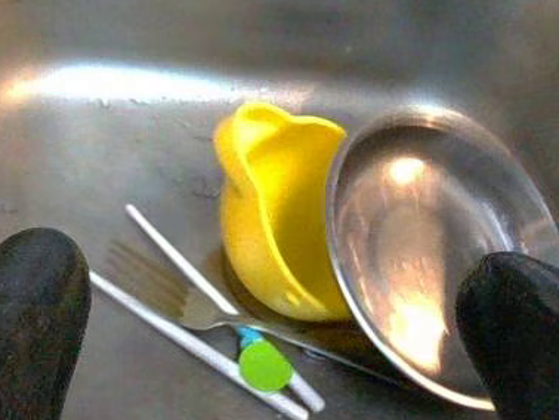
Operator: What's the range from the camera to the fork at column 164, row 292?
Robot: 28.8 cm
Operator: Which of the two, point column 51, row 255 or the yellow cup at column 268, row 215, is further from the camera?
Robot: The yellow cup at column 268, row 215
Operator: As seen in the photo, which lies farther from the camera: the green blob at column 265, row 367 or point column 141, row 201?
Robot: Point column 141, row 201
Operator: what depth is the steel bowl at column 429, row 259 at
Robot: 29.7 cm
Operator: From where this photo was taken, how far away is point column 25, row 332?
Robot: 7.0 cm
